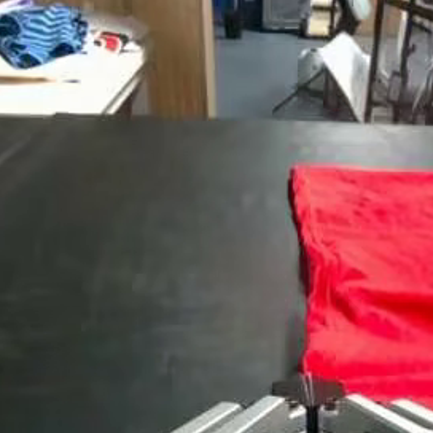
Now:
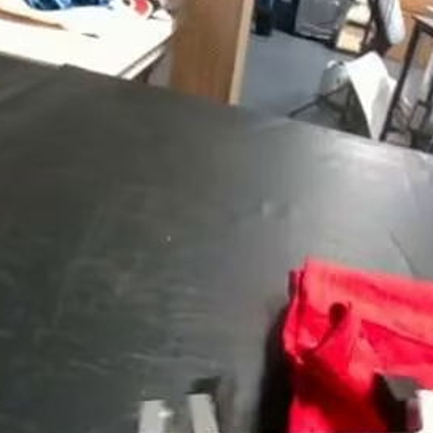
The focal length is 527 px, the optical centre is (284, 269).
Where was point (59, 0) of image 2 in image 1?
[38, 56]
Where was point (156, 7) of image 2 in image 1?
[125, 41]
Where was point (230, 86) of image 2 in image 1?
[206, 100]
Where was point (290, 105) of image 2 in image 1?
[273, 101]
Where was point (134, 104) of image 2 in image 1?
[124, 136]
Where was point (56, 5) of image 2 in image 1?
[36, 61]
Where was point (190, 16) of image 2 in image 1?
[157, 41]
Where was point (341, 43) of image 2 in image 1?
[310, 30]
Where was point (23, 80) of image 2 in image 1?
[23, 135]
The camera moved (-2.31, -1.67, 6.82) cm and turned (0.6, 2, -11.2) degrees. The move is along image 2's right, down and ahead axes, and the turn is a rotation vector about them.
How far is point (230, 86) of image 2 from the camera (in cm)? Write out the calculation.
In image 1: (206, 100)
Lens distortion: small
Corrected for the turn = (206, 100) rotated by (-0.6, -2, 11.2) degrees = (221, 92)
Disparity in x = 221 - 230 = -9 px, too small to triangulate
Estimated depth: about 97.5 cm
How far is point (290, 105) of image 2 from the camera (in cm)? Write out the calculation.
In image 1: (273, 101)
Lens distortion: small
Corrected for the turn = (273, 101) rotated by (-0.6, -2, 11.2) degrees = (287, 106)
Disparity in x = 287 - 290 = -3 px, too small to triangulate
Estimated depth: about 345.1 cm
